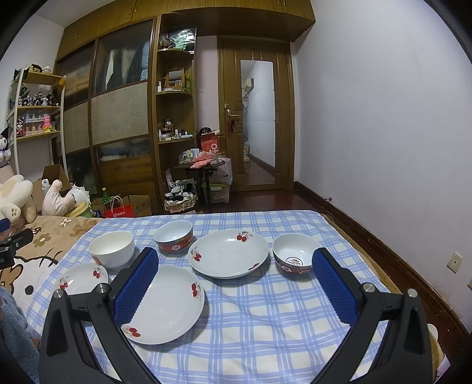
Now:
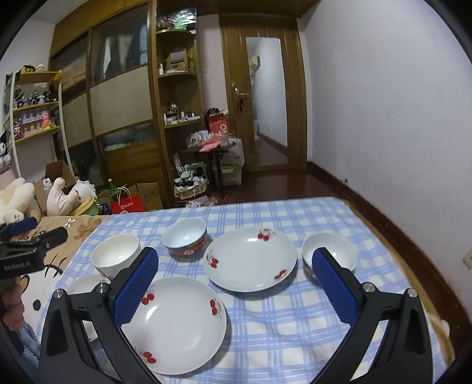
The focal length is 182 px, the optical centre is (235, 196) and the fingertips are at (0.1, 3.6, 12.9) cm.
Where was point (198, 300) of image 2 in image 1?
[181, 284]
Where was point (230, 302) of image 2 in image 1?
[209, 287]
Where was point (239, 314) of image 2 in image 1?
[216, 296]
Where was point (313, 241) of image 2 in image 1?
[283, 242]
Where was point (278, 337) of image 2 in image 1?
[249, 316]
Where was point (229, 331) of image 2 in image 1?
[206, 310]
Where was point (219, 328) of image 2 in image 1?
[197, 306]
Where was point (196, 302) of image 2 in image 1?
[179, 285]
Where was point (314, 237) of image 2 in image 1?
[283, 237]
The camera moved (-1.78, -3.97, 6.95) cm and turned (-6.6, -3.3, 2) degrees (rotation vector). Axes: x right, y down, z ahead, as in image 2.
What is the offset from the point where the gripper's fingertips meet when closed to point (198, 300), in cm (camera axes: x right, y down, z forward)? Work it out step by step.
Same point in image 1: (181, 284)
Lens distortion: too large to triangulate
Estimated depth ≈ 27.8 cm
Right of the camera ≈ -6.4 cm
Down from the camera ≈ 18.4 cm
From the fingertips = (right, down, depth) − fingertips = (-6.4, 18.4, 27.8) − (0.1, 3.6, 12.9) = (-6.5, 14.8, 14.9) cm
Between the fingers? no
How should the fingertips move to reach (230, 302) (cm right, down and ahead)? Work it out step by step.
Same point in image 1: (209, 287)
Lens distortion: too large to triangulate
Estimated depth ≈ 26.7 cm
Right of the camera ≈ -0.9 cm
Down from the camera ≈ 17.8 cm
From the fingertips = (right, down, depth) − fingertips = (-0.9, 17.8, 26.7) − (0.1, 3.6, 12.9) = (-1.0, 14.2, 13.8) cm
Between the fingers? no
